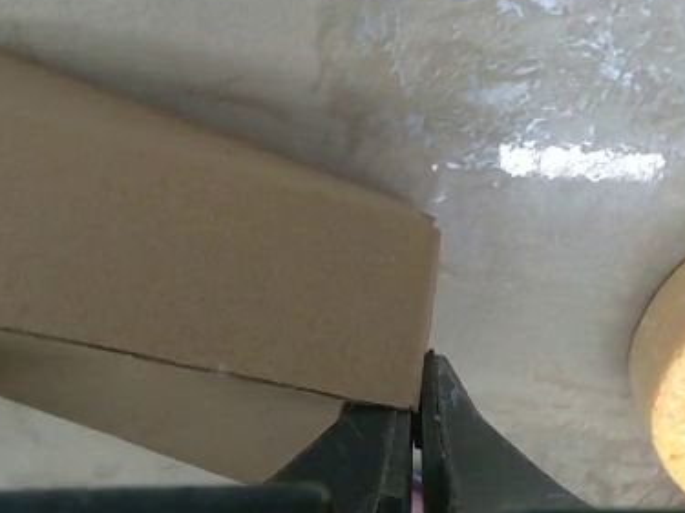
From the lens, point (636, 245) is about 24.9 centimeters away.
Seen from the camera, point (6, 435) lies at a depth of 31.9 centimeters.
In this image, the depth of point (505, 161) is roughly 24.2 centimeters.
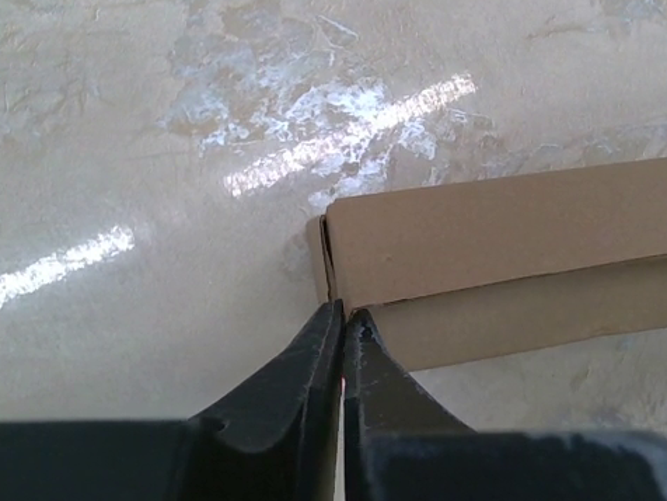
From the lens, point (337, 6) is about 25.7 centimeters away.
Seen from the camera, point (30, 41) lies at a depth of 24.1 centimeters.
In this image, the depth of point (388, 132) is roughly 26.0 centimeters.
